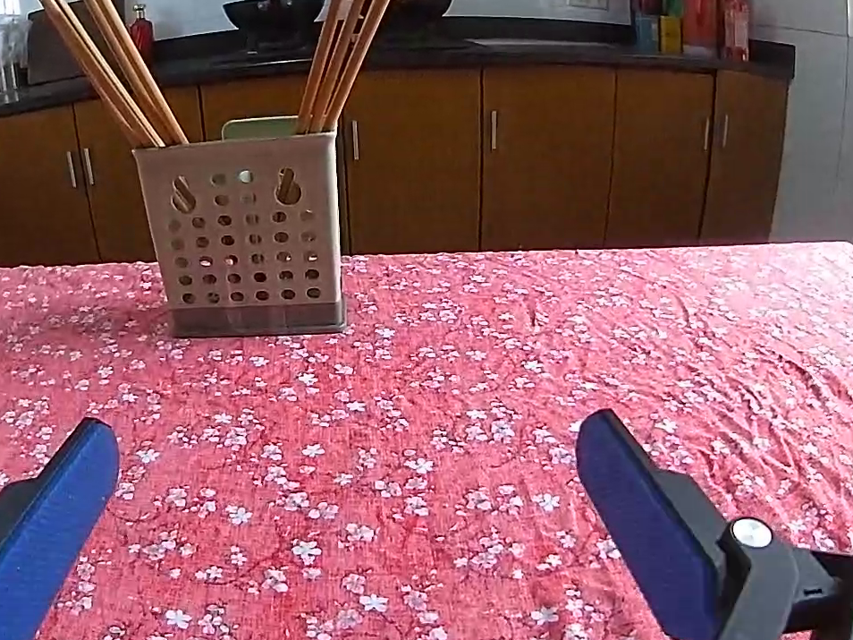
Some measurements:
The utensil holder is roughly 0.13 m across.
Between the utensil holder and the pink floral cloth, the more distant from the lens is the utensil holder.
